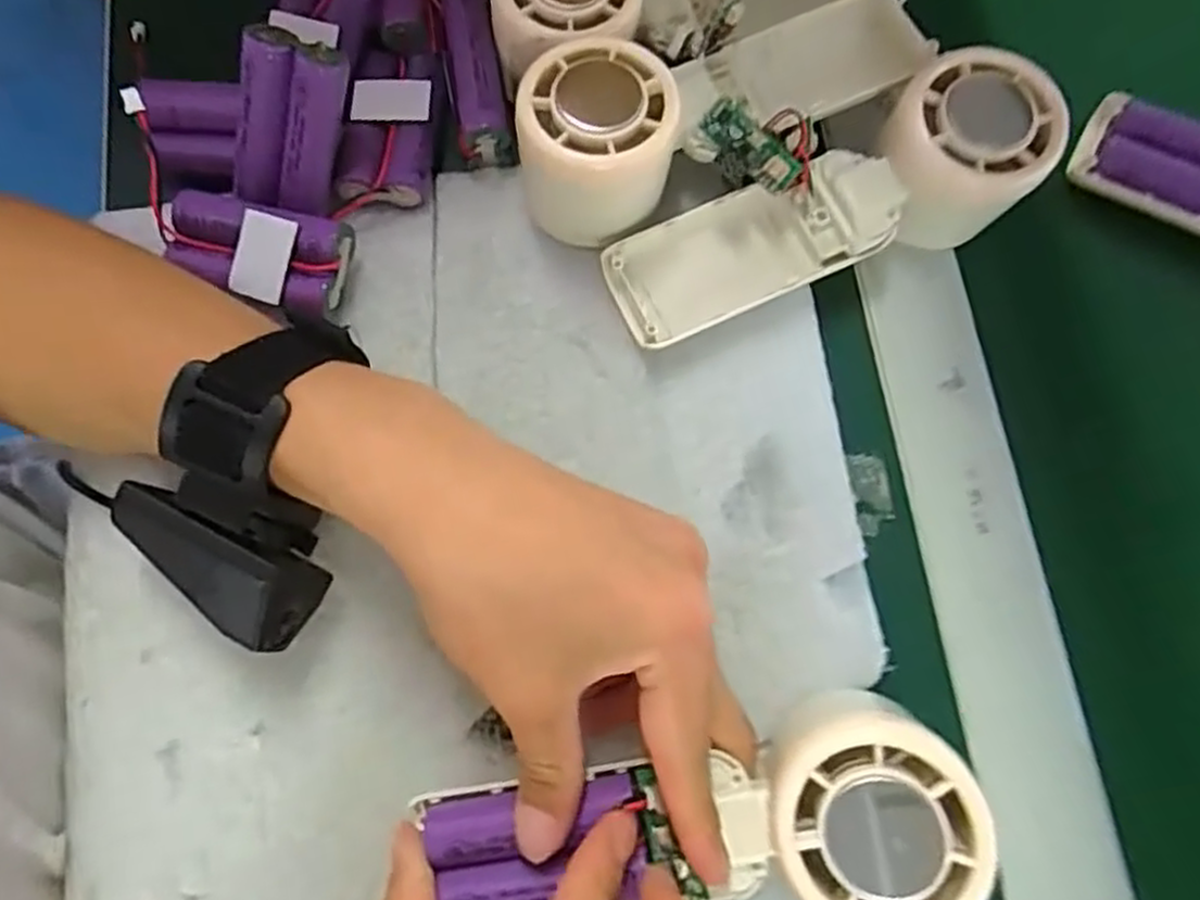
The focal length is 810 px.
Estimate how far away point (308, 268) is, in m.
0.284
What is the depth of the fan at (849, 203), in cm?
29.8
